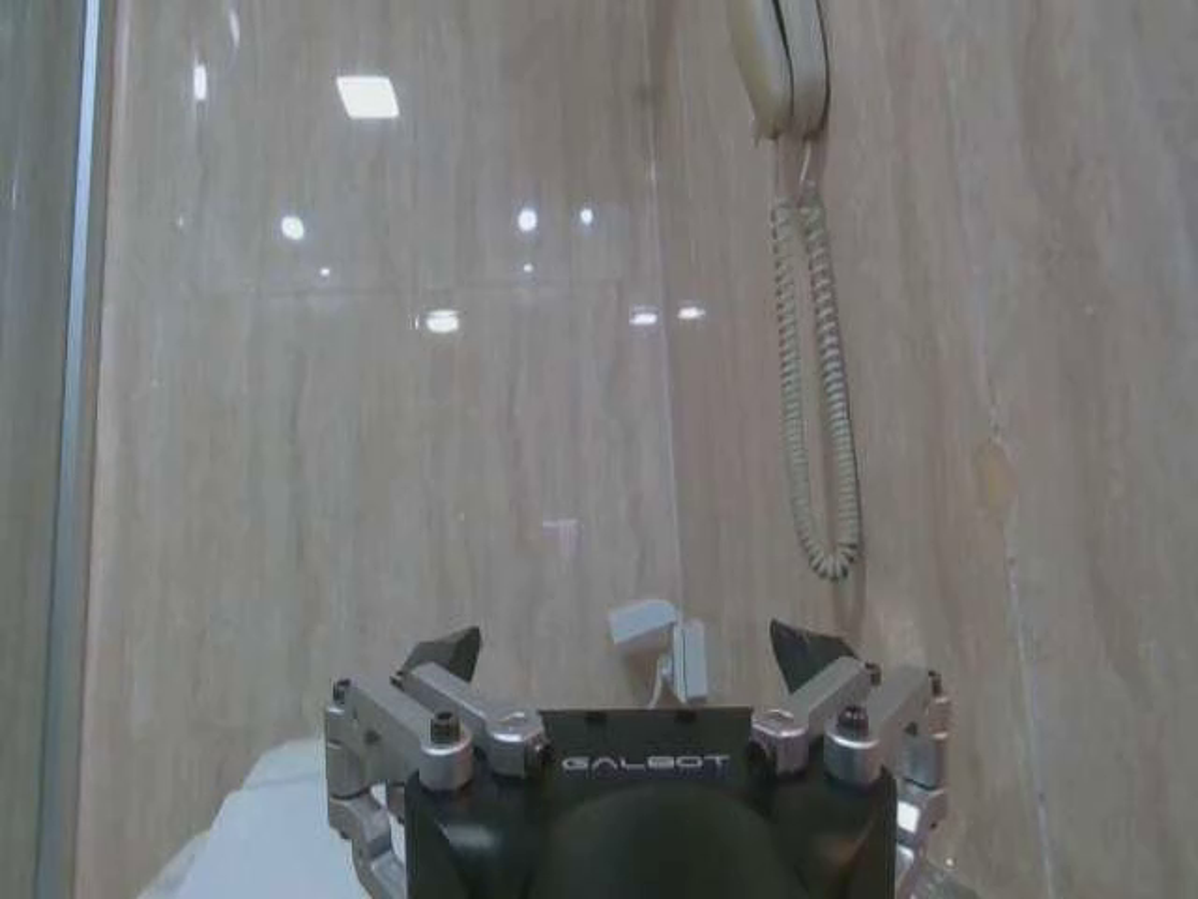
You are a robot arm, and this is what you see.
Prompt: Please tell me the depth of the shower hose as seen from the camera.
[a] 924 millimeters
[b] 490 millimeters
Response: [b]

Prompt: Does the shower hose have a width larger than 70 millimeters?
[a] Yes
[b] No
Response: [b]

